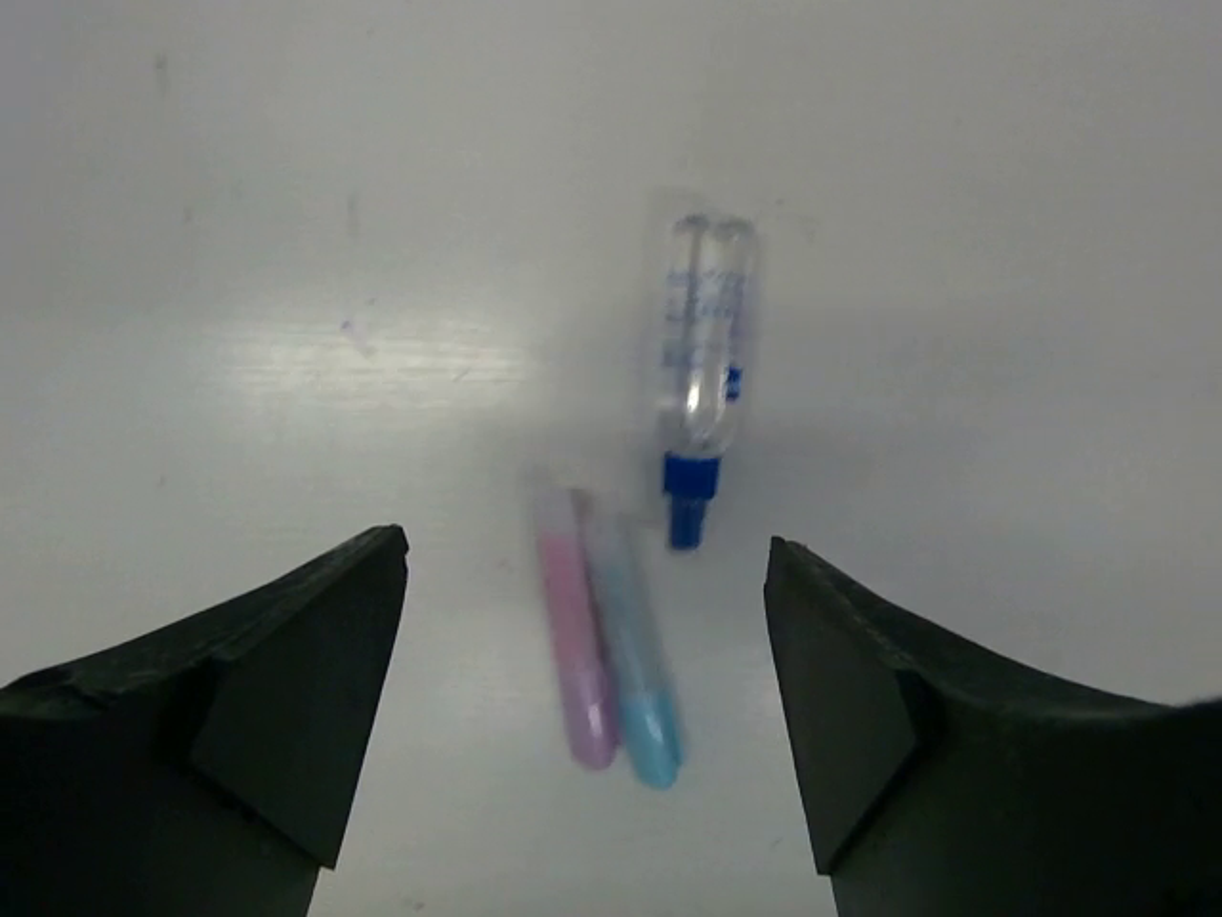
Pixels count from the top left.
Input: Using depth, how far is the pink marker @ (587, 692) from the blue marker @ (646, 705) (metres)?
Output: My estimate is 0.025 metres.
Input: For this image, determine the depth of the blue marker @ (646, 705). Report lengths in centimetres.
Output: 30.6 centimetres.
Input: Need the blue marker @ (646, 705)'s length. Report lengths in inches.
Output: It's about 4.7 inches long.
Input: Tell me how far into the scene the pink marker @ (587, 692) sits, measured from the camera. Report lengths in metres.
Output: Roughly 0.304 metres from the viewpoint.
